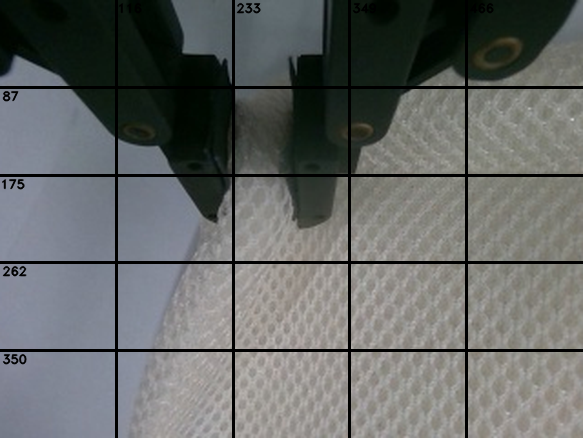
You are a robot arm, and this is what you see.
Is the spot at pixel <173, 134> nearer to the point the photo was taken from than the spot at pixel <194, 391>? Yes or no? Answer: Yes
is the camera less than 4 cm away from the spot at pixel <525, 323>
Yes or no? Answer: No
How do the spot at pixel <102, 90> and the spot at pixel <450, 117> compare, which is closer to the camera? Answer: The spot at pixel <102, 90>
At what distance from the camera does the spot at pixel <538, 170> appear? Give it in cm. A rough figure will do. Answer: Approx. 10 cm
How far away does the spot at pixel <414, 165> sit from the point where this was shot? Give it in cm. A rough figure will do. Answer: Approx. 11 cm
